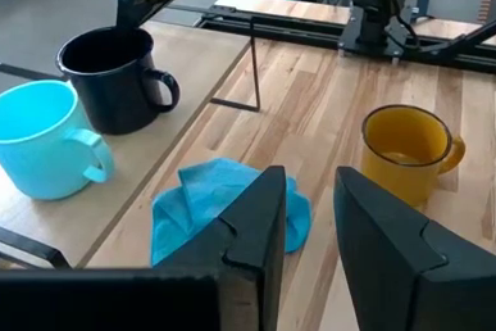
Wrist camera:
[request] How far past the fingertips, in the pointing direction, is the black mug near column 103, row 59?
[reply] 370 mm
[request] Is the small teal mug near column 51, row 154 inside 500 mm of the manipulator's finger tips? (Y/N)
[reply] Y
[request] Sideways adjustment for the black mug near column 103, row 59?
[reply] left: 212 mm
